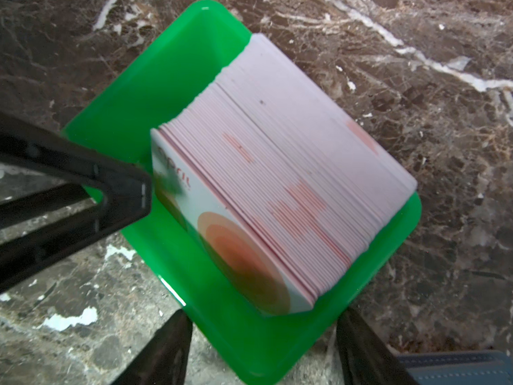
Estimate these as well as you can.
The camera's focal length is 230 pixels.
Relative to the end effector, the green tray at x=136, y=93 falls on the left.
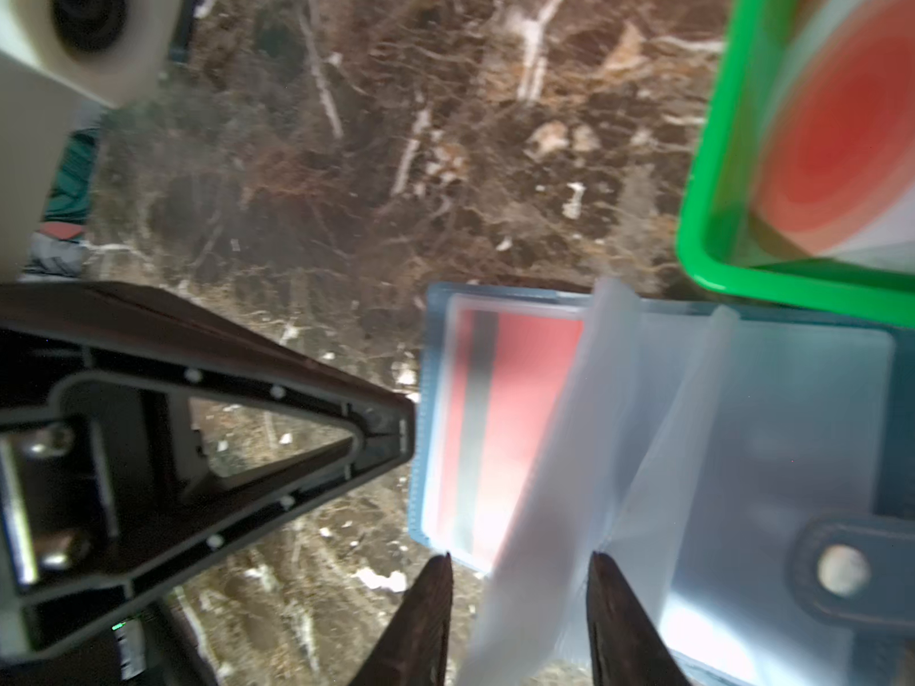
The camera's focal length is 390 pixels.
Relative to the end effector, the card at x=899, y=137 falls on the right.
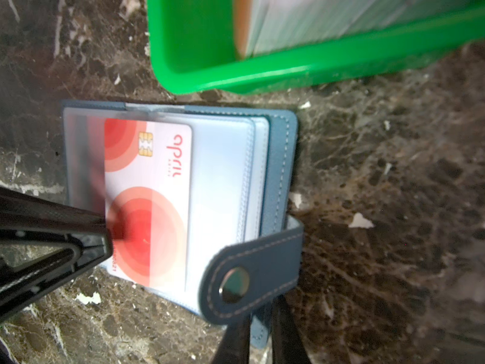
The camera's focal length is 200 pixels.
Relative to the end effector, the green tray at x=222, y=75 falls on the left.
